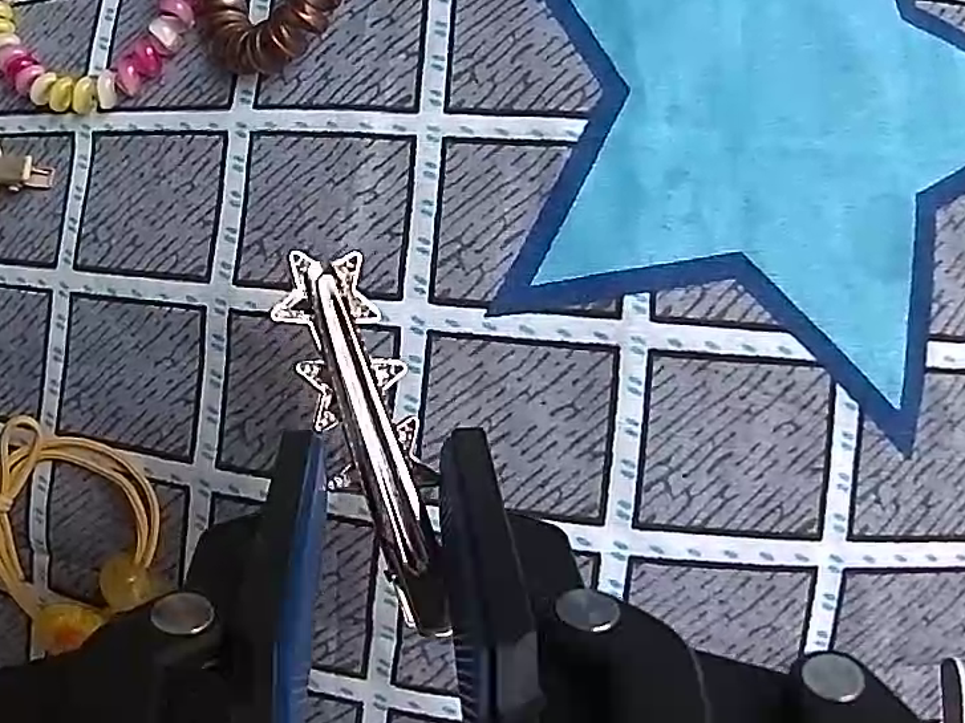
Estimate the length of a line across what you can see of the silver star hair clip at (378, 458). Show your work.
Real span: about 6.4 cm
Endpoints: (307, 254), (439, 634)
Apparent span = sqrt((439 - 307)^2 + (634 - 254)^2) = 402 px
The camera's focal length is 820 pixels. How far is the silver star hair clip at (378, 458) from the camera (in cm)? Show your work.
Distance = focal length * real span / apparent span = 820 * 6.4 / 402 = 13.1 cm
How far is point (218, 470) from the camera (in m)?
0.167
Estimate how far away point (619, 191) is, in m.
0.153
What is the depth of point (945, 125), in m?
0.136
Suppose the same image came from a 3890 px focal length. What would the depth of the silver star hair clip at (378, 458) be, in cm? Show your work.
Distance = focal length * real span / apparent span = 3890 * 6.4 / 402 = 61.9 cm
